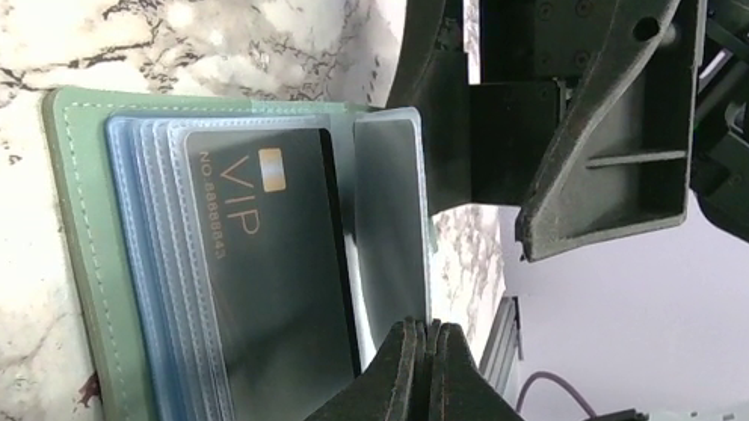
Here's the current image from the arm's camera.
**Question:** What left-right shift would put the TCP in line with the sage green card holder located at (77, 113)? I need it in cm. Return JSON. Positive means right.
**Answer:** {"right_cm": -7.1}

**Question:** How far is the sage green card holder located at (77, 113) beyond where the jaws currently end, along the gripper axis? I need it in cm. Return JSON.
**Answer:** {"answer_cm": 1.9}

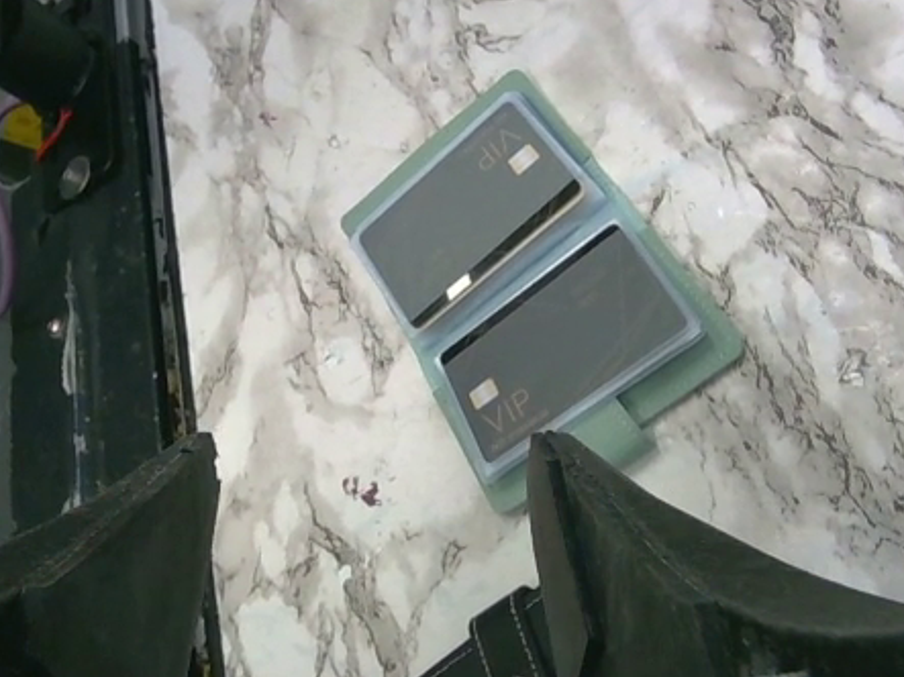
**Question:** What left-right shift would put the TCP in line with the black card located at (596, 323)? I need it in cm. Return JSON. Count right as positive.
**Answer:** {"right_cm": 7.3}

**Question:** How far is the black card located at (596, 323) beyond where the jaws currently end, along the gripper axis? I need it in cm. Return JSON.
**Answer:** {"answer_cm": 10.8}

